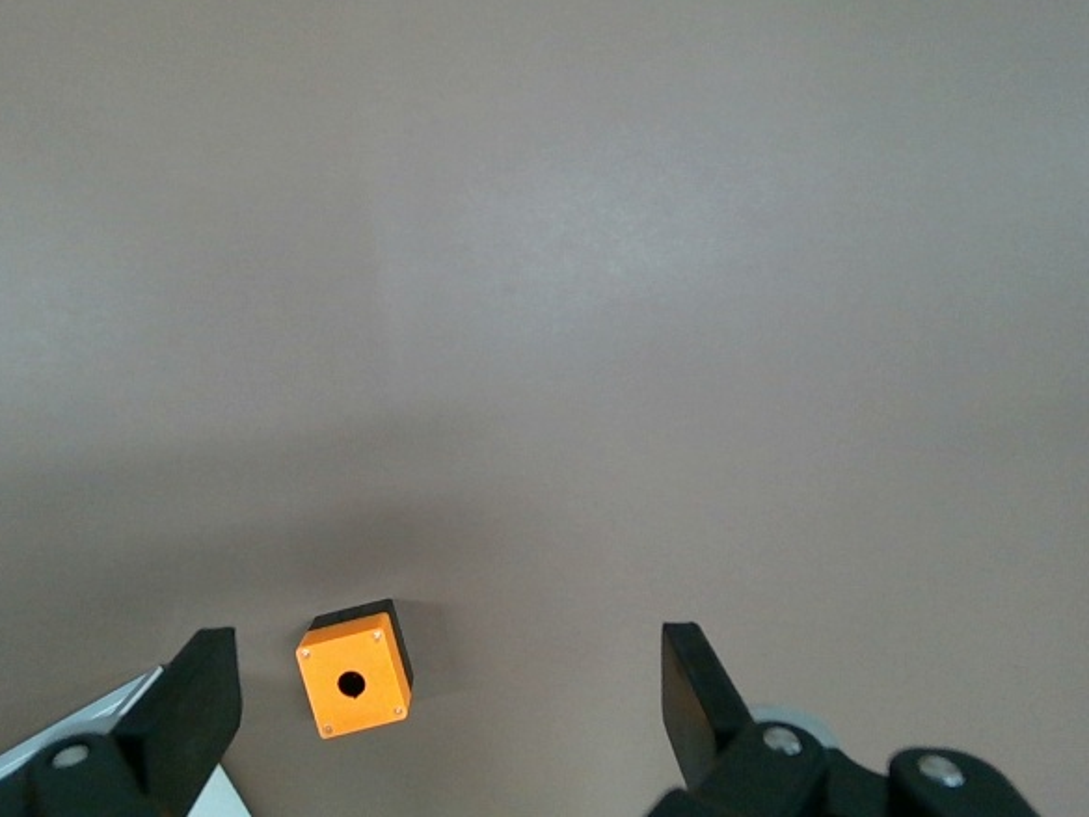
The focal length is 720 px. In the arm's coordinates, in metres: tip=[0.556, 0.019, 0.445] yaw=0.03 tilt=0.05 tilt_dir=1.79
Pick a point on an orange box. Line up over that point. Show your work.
Orange box: at (354, 667)
Going straight down, the gripper lands at: (485, 409)
Error right in the image ≈ -0.105 m
Error up in the image ≈ -0.196 m
Image right, in the arm's axes = (cos(yaw), sin(yaw)) = (cos(0.03), sin(0.03)) = (1.000, 0.030)
Image up, in the arm's axes = (-sin(yaw), cos(yaw)) = (-0.030, 1.000)
Move = error right × image right + error up × image up = -0.105 × (1.000, 0.030) + (-0.196) × (-0.030, 1.000) = (-0.099, -0.199) m
Target = tip + move = (0.556, 0.019) + (-0.099, -0.199) = (0.457, -0.180) m
Length of the move = √((-0.099)² + (-0.199)²) = 0.222 m
Already lined up (within 0.02 m)? 0.222 ≥ 0.02, so no
